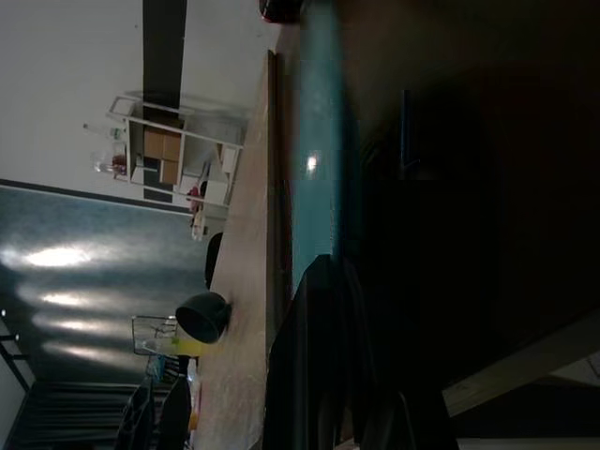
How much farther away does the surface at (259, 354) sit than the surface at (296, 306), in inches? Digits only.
10.4

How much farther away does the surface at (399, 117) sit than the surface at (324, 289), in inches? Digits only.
4.3

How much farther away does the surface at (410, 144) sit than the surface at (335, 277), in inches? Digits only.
3.4

